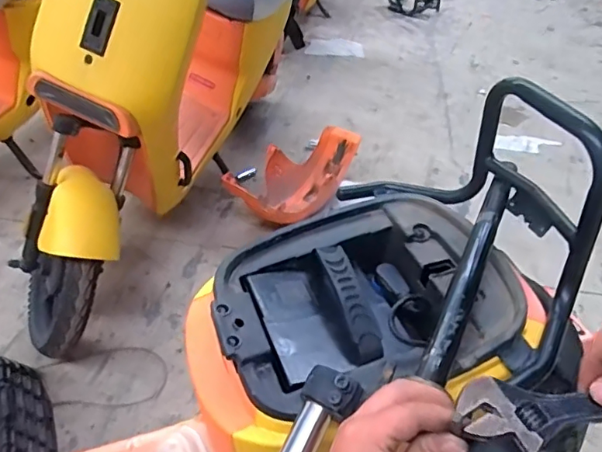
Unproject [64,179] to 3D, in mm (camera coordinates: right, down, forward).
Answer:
(-500, -98, 1140)

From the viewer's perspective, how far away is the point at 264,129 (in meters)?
2.098

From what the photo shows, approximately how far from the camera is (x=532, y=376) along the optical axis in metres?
0.492

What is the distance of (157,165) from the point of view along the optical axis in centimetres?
120.6

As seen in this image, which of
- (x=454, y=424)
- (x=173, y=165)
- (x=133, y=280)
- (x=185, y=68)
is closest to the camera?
(x=454, y=424)

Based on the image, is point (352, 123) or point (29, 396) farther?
point (352, 123)

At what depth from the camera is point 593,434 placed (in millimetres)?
1109

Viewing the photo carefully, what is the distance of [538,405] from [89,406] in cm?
103.3

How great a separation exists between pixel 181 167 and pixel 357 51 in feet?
5.754

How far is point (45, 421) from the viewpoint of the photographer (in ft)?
3.571

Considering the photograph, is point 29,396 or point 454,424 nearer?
point 454,424

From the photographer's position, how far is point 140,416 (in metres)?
1.149

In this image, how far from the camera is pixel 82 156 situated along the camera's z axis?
4.115ft

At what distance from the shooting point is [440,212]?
2.196ft

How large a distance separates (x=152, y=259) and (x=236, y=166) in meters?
0.561

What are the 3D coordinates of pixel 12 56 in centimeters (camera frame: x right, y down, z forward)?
(-90.9, -53.3, 169.2)

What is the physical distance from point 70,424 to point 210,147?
0.843 metres

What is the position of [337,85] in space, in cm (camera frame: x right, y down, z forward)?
(16.4, -63.7, 244.9)

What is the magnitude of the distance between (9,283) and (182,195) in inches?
19.92

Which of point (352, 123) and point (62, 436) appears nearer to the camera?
point (62, 436)

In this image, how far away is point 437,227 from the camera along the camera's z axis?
0.647 meters

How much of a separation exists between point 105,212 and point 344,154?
2.765ft

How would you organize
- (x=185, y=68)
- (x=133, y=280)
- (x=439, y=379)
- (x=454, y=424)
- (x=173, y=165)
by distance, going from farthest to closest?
(x=133, y=280) → (x=173, y=165) → (x=185, y=68) → (x=439, y=379) → (x=454, y=424)
